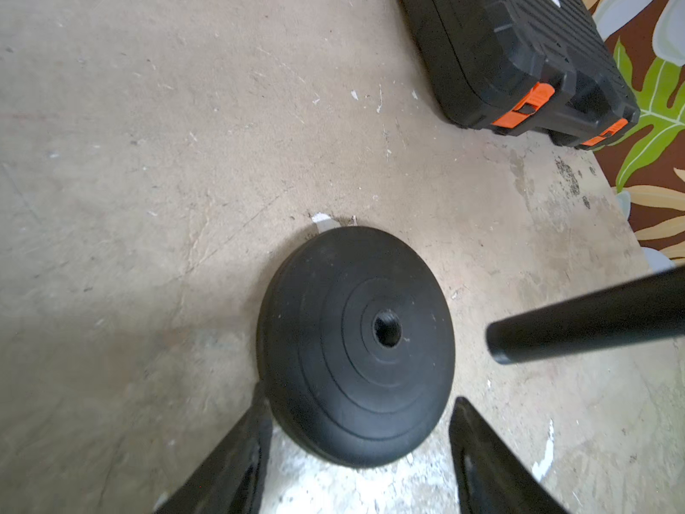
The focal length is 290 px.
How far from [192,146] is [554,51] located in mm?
306

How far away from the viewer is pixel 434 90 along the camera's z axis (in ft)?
0.848

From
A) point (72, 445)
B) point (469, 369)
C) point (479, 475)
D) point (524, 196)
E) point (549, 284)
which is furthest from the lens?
point (524, 196)

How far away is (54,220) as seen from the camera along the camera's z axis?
0.118 metres

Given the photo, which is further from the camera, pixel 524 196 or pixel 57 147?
pixel 524 196

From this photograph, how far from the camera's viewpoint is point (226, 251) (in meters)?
0.143

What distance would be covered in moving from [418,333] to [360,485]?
0.074 meters

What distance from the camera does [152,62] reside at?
0.154 meters

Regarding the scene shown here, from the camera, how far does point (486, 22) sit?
210 millimetres

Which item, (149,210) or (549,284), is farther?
(549,284)

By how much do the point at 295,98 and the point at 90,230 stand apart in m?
0.130

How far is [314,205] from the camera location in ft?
0.567

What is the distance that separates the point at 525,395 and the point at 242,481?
0.699ft

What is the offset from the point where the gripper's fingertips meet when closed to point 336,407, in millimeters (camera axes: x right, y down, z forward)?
(-10, 13, 33)

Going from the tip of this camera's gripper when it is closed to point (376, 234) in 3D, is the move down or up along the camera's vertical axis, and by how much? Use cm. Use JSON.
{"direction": "up", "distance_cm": 6.1}

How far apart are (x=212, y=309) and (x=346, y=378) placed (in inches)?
2.62

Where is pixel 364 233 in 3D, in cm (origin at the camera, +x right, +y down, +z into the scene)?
(1.3, -1.3, 16.4)

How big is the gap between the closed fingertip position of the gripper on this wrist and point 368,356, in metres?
0.045

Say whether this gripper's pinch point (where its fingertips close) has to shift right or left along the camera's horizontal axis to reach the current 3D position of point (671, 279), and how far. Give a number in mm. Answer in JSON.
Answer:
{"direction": "right", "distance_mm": 75}

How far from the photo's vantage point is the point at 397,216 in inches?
7.89

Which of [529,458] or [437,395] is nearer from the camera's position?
[437,395]

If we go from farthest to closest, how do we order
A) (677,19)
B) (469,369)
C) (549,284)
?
(677,19) → (549,284) → (469,369)

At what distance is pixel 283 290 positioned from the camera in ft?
0.450

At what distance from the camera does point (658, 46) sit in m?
0.415

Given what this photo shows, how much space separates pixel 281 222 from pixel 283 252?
0.053ft

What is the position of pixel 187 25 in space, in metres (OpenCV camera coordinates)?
(-0.088, -0.123, 0.170)

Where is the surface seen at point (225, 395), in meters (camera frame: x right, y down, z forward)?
(-0.048, 0.054, 0.126)
